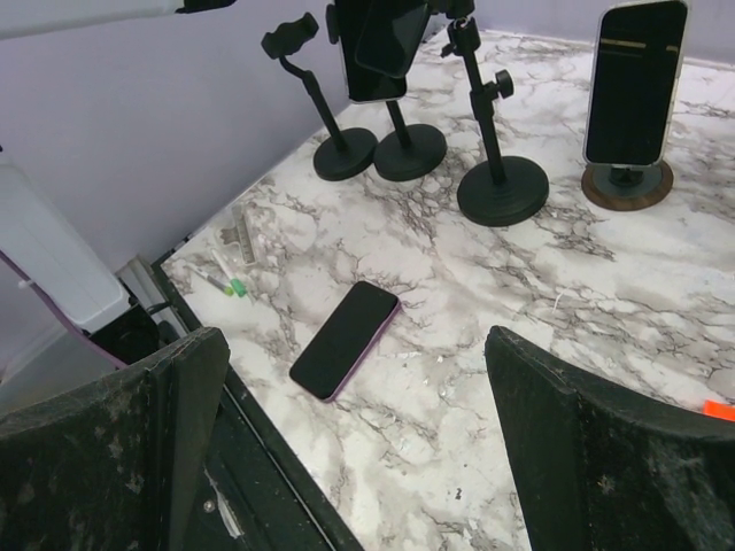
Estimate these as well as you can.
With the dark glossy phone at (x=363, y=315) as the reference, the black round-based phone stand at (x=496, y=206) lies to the right in the picture.
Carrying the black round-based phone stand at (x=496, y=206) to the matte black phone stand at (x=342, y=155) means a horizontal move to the left in the frame.
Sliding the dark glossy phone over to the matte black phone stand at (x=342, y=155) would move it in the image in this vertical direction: up.
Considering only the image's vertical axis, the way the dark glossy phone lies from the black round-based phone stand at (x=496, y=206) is down.
